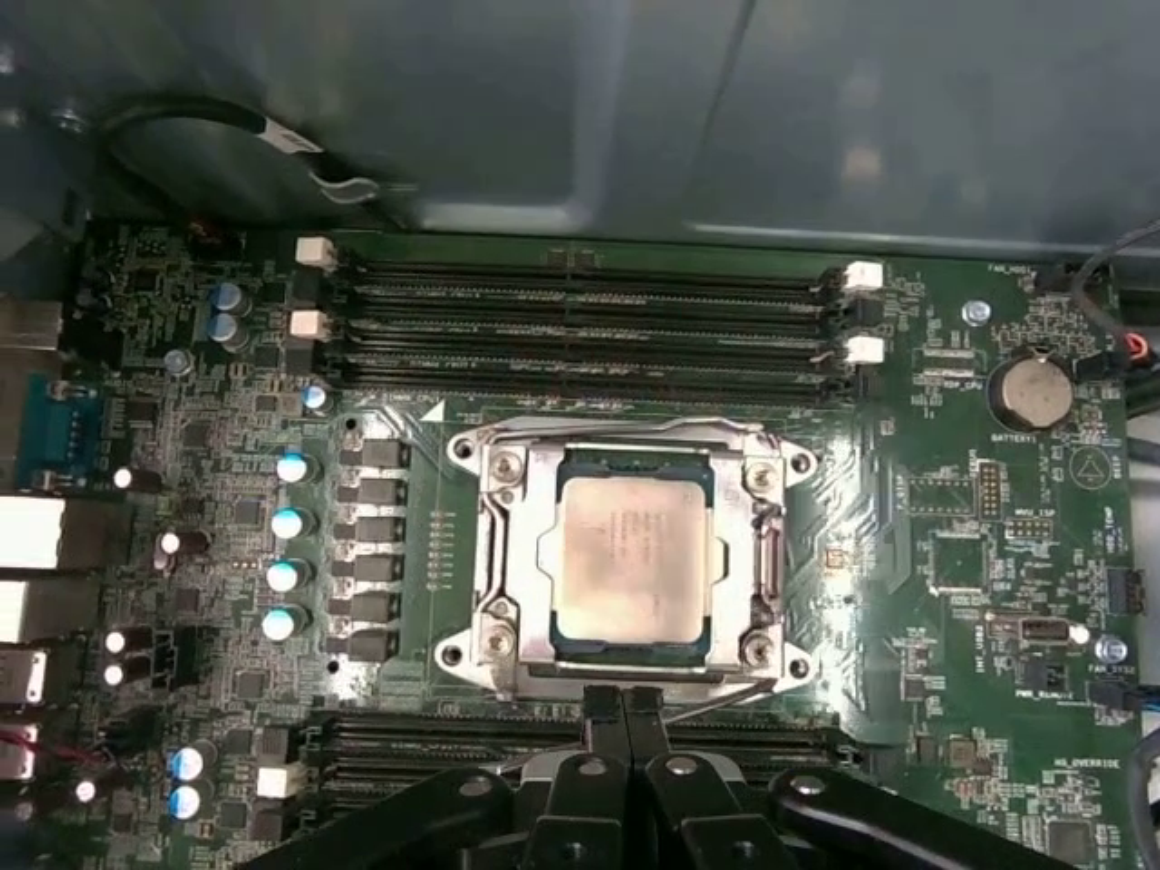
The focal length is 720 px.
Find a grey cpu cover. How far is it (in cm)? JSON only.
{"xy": [512, 544], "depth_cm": 19.2}
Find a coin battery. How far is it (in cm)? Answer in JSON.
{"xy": [1028, 386], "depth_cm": 20.1}
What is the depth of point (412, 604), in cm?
19.5
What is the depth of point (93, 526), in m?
0.18
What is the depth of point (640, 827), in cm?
11.1
